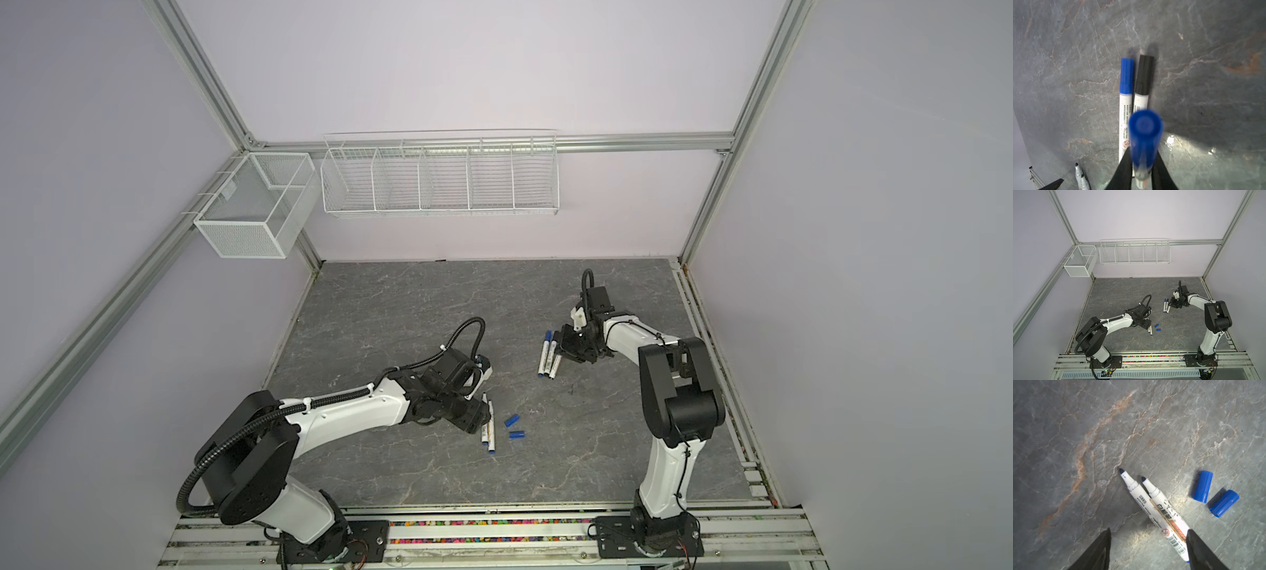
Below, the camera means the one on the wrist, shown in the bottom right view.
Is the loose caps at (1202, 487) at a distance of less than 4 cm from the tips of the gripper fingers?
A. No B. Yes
A. No
